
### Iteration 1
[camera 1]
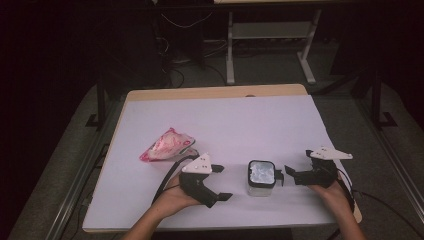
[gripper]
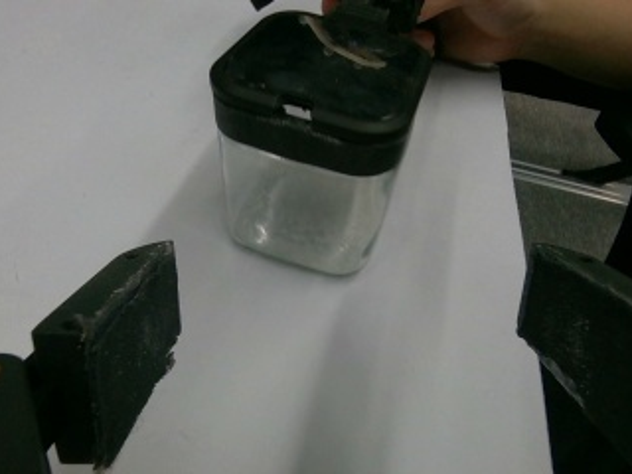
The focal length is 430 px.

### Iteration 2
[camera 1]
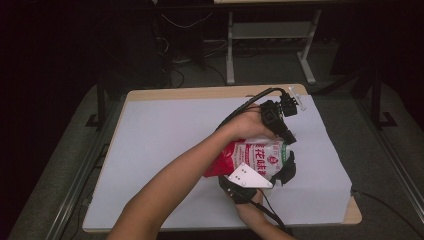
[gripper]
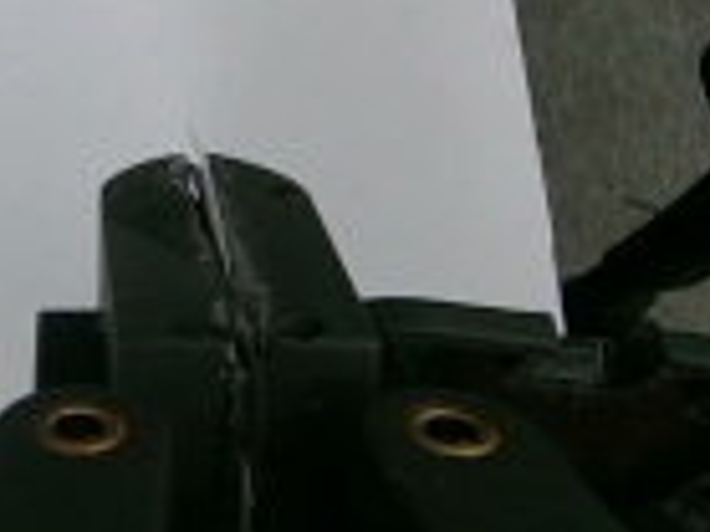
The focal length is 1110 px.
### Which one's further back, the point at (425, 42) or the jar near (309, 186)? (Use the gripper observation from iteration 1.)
point at (425, 42)

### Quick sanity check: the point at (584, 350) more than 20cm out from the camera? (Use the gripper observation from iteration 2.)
No

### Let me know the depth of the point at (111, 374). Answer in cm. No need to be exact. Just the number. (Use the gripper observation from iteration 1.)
7

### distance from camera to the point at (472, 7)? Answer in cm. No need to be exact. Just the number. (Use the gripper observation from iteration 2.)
34

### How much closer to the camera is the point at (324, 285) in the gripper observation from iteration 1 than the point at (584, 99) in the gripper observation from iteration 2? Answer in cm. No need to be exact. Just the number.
100

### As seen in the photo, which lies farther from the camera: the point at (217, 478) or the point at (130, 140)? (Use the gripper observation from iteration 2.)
point at (130, 140)

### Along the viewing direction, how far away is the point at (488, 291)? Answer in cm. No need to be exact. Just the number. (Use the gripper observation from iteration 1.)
21

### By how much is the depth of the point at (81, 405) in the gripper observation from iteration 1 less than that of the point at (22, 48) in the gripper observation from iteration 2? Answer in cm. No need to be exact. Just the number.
21

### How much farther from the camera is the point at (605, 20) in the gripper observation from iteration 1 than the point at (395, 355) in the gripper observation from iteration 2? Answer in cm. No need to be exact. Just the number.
19

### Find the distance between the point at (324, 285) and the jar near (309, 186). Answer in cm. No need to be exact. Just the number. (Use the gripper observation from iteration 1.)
6

